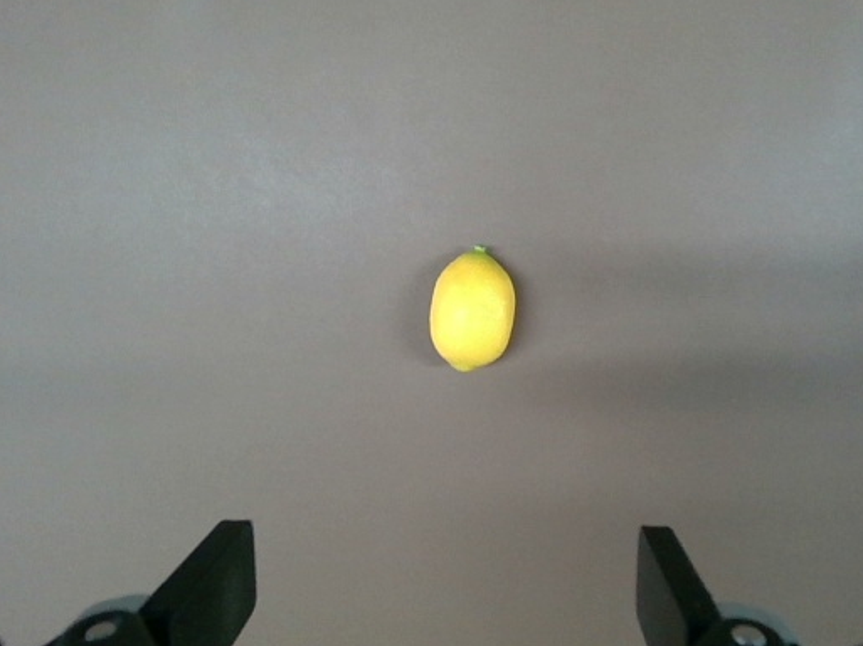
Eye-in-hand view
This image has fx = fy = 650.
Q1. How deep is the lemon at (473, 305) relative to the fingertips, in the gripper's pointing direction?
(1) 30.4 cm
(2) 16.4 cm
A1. 1

